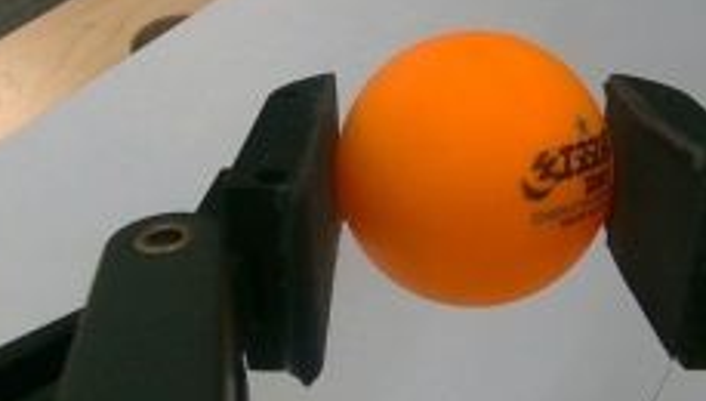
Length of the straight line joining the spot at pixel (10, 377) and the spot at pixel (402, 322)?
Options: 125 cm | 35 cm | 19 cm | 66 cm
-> 19 cm
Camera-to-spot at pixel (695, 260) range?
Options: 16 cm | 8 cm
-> 8 cm
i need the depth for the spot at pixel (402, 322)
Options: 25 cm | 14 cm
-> 25 cm
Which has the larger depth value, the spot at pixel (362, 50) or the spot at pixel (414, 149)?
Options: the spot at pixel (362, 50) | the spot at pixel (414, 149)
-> the spot at pixel (362, 50)
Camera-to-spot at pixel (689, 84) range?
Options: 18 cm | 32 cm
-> 32 cm
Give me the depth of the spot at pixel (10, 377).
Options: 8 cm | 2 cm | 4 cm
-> 8 cm
